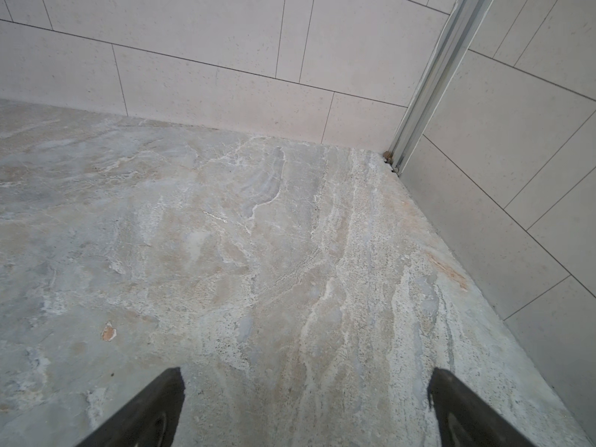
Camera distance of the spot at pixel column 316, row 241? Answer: About 26.3 centimetres from the camera.
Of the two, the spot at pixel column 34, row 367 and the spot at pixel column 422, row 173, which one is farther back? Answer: The spot at pixel column 422, row 173 is further away.
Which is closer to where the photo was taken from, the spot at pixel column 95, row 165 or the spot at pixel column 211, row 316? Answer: It looks like the spot at pixel column 211, row 316 is nearer.
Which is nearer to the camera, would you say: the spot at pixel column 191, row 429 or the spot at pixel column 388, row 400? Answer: That would be the spot at pixel column 191, row 429.
